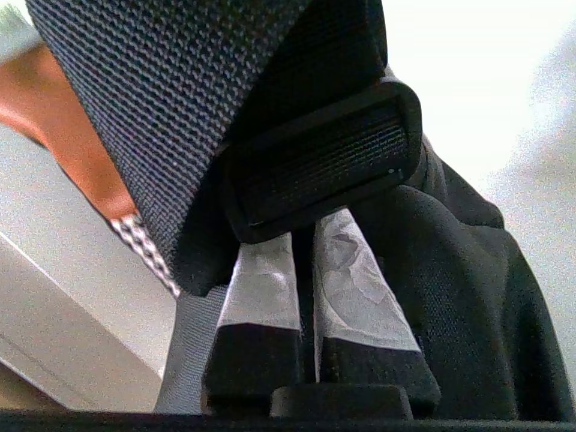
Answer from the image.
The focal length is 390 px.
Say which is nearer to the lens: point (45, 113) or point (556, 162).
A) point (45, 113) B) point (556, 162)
A
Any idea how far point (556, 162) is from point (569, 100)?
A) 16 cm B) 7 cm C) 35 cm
B
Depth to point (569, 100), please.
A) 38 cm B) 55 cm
A
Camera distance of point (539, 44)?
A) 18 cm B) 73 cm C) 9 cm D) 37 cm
D
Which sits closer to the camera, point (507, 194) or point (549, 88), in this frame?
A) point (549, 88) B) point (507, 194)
A
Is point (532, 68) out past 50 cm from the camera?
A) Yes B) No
B
